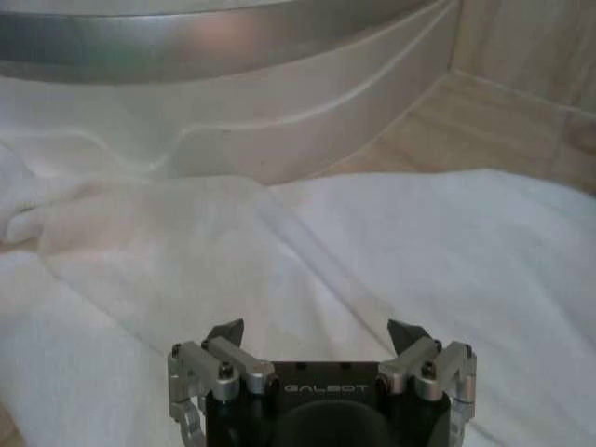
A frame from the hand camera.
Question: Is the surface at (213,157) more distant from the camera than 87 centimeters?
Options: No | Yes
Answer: No

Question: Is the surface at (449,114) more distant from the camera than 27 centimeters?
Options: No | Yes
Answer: Yes

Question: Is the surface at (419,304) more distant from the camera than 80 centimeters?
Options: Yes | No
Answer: No

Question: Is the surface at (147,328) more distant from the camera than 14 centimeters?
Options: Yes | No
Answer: Yes

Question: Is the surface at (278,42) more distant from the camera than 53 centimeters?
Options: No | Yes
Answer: No

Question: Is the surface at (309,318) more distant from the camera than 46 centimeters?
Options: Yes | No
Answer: No

